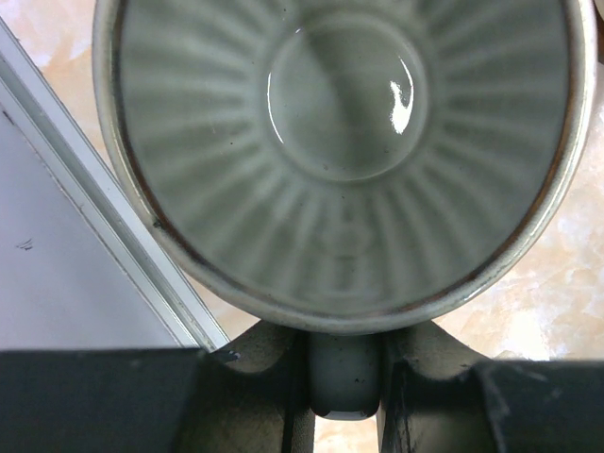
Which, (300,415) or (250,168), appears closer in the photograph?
(300,415)

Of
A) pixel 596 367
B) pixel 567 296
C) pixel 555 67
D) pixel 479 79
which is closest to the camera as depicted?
pixel 596 367

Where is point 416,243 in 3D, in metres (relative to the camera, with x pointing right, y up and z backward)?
(0.029, -0.004, -0.100)

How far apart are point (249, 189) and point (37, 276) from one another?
0.523 feet

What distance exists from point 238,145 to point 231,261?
0.038 m

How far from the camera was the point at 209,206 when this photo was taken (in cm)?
10.2

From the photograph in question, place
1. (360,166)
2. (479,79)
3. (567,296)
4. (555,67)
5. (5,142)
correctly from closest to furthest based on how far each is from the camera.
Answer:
1. (555,67)
2. (479,79)
3. (360,166)
4. (567,296)
5. (5,142)

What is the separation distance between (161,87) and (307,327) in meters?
0.064

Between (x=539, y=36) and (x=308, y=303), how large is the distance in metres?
0.075

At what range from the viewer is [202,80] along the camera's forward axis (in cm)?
10.8

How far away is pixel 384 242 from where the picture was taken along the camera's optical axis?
10.6 cm

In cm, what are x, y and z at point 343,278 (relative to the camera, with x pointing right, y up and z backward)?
(1.0, -1.3, -9.9)

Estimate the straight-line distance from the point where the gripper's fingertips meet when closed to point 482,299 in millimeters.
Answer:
87

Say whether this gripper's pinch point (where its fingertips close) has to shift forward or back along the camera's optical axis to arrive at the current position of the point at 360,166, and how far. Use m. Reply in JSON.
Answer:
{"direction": "back", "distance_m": 0.020}

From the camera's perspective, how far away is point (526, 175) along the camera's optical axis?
0.273ft

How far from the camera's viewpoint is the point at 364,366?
0.325 ft

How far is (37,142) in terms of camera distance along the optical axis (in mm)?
247

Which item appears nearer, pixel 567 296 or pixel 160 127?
pixel 160 127

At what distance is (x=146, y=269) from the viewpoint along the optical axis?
0.266m

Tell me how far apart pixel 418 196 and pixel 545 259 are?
11.2cm

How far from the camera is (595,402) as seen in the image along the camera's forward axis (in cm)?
2.9

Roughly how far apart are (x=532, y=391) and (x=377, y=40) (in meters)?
0.113

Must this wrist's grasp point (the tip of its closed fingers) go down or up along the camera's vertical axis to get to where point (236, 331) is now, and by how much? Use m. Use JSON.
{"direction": "down", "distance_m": 0.035}

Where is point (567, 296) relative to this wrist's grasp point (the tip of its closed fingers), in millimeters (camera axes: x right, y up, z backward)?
(114, -15, -38)

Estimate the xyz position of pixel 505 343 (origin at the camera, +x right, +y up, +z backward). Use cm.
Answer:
(10.4, -6.0, -19.9)

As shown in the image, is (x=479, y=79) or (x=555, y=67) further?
(x=479, y=79)

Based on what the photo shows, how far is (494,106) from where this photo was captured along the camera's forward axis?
0.314 ft
